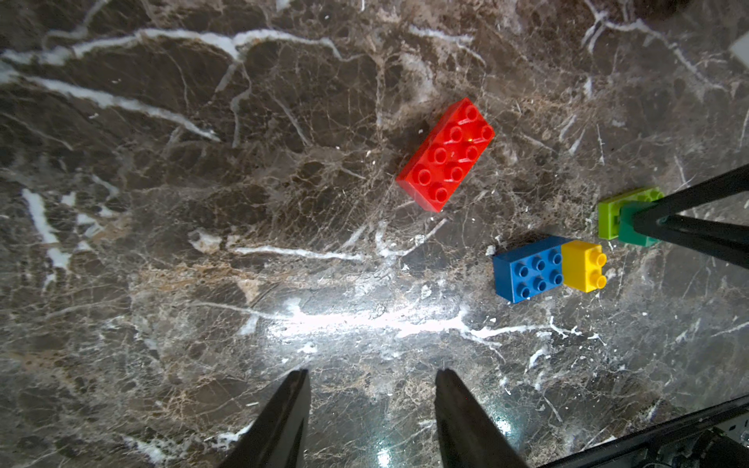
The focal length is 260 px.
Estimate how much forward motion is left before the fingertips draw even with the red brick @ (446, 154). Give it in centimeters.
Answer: About 10.3 cm, forward only.
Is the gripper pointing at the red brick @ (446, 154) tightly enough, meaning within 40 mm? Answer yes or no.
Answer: No.
